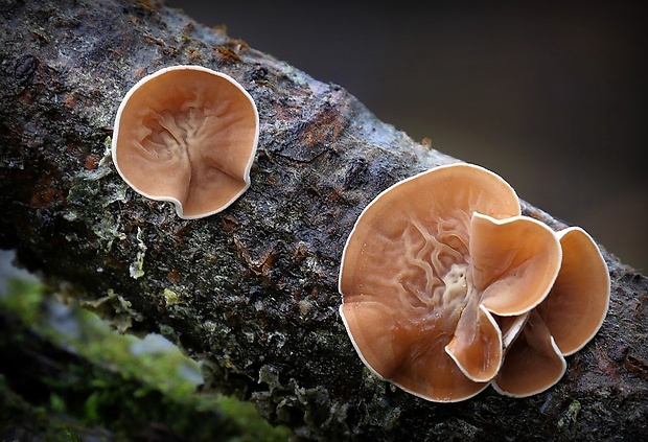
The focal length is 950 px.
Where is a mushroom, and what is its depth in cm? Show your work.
Position in the image: (443, 279)
Opposite edges: (395, 384), (491, 172)
Size in the image = √((491 - 395)² + (384 - 172)²) = 233 px
Actual size ≈ 1.4 cm
Distance = focal length × actual size / size in the image = 950 × 1.4 / 233 = 5.7 cm
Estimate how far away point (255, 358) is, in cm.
6.4
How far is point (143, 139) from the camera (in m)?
0.060
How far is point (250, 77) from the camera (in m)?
0.064
